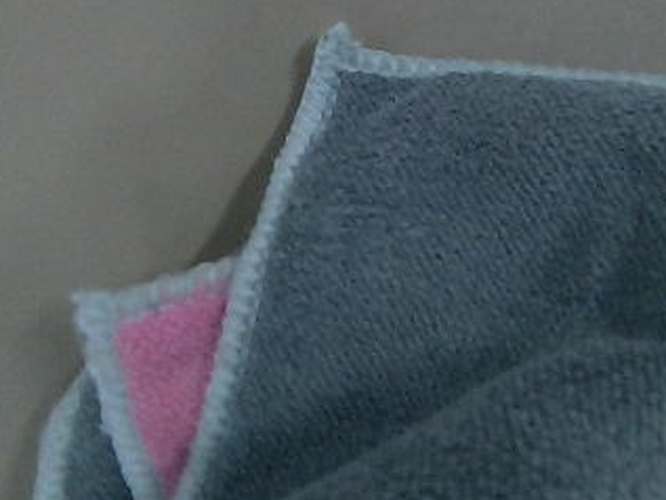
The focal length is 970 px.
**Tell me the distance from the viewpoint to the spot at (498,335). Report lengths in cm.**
About 17.6 cm.

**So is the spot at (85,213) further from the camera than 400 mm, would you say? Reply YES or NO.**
NO.

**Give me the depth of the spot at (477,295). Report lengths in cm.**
It's 17.7 cm away.

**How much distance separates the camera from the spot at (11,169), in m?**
The depth is 0.193 m.

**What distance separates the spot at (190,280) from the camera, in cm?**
About 18.6 cm from the camera.

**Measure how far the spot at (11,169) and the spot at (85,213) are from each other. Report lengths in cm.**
Roughly 1.7 cm.

